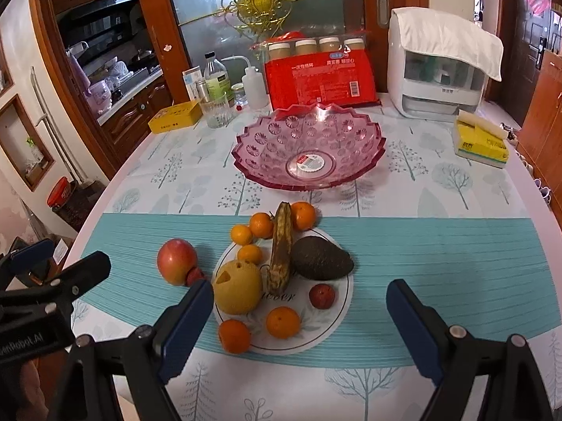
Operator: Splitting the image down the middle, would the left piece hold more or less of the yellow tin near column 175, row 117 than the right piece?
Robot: more
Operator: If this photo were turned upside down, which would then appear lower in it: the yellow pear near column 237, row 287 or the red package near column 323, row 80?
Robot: the red package
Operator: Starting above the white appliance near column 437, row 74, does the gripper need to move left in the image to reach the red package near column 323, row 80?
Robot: yes
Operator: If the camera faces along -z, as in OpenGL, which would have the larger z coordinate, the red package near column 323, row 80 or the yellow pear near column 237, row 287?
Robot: the yellow pear
